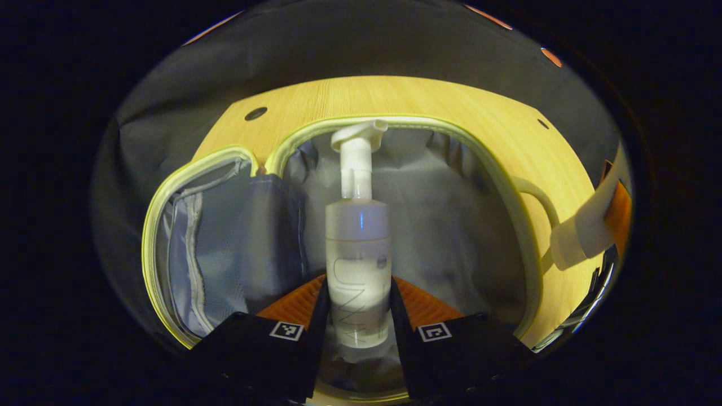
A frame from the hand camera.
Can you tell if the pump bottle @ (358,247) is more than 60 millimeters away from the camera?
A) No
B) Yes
B) Yes
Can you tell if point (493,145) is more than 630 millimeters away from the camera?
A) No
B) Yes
A) No
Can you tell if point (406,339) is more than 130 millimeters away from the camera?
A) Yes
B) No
B) No
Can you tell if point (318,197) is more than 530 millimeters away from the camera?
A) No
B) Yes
A) No
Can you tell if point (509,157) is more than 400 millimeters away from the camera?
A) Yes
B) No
B) No
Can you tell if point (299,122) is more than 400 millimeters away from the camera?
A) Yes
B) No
B) No
